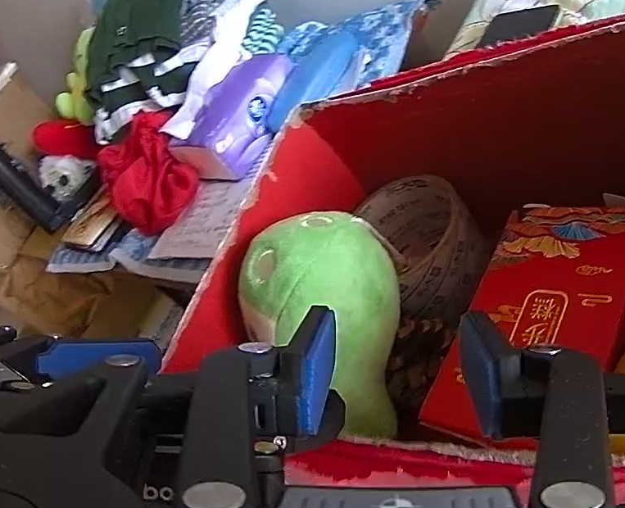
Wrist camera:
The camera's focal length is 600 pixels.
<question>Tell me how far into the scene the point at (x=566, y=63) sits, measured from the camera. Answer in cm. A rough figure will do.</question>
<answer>About 25 centimeters</answer>
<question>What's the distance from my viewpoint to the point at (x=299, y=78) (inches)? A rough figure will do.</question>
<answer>About 26 inches</answer>
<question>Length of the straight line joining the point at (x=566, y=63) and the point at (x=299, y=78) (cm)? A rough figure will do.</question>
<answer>About 45 centimeters</answer>
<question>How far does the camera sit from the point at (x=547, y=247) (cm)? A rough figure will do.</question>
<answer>About 29 centimeters</answer>
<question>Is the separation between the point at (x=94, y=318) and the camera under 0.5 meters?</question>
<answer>No</answer>
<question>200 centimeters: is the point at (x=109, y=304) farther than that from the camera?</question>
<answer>No</answer>
